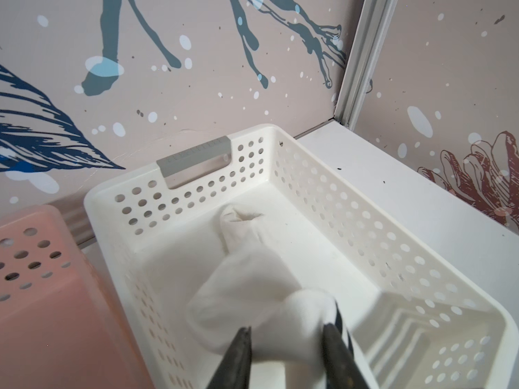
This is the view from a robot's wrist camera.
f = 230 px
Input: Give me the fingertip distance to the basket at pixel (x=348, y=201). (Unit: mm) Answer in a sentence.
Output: The separation between the fingertips and the basket at pixel (x=348, y=201) measures 174 mm.
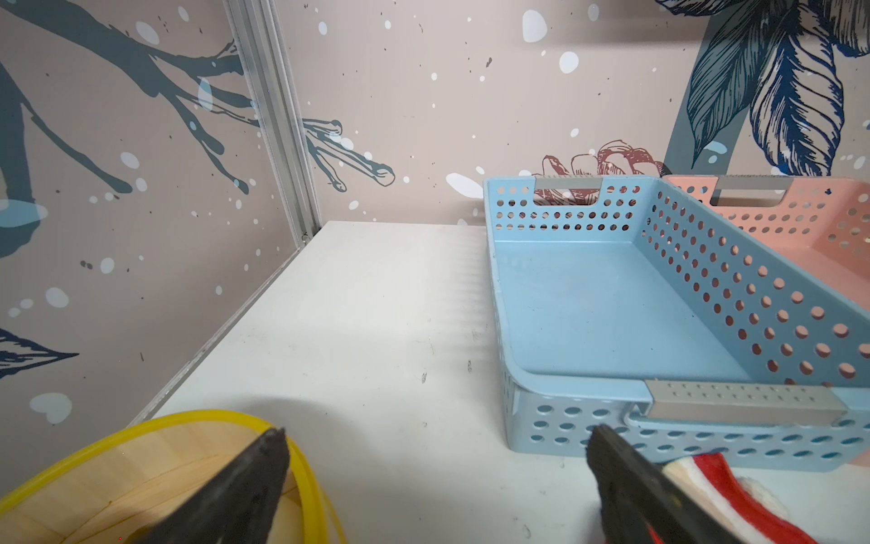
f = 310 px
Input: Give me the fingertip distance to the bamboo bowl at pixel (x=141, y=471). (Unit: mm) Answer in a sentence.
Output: The separation between the fingertips and the bamboo bowl at pixel (x=141, y=471) measures 173 mm.
